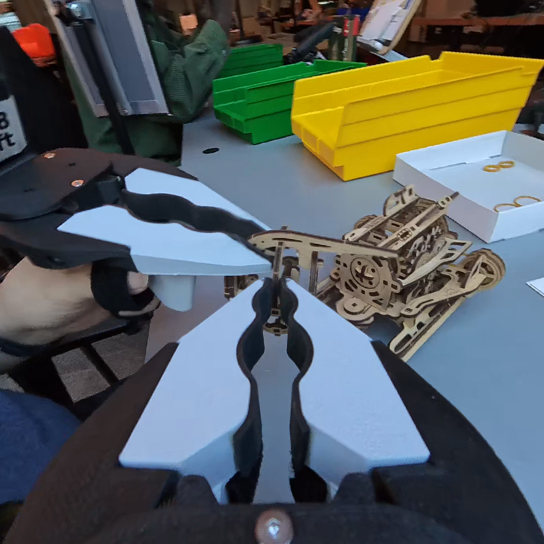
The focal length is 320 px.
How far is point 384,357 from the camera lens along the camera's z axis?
8.7 cm

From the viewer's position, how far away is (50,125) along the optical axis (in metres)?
1.111

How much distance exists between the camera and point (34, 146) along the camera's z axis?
39.88 inches

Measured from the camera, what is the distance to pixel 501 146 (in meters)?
0.470

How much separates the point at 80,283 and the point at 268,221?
256mm

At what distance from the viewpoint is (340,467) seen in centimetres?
6.3

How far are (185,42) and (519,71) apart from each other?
855 millimetres

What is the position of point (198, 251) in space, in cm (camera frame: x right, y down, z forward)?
(-3.4, -0.8, 15.2)

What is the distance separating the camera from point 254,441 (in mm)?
71

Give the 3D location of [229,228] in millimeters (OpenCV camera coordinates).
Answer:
(-22, -22, 176)

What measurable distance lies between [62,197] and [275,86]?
596 millimetres

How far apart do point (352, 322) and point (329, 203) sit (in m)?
0.245

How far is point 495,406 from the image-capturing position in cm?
18.5

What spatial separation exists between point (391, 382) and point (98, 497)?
2.66 inches

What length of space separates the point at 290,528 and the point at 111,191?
0.639ft

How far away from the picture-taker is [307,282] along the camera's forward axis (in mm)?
308

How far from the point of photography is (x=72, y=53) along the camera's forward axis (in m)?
0.673

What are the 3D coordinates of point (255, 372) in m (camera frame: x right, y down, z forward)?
(-0.012, 0.077, 0.231)
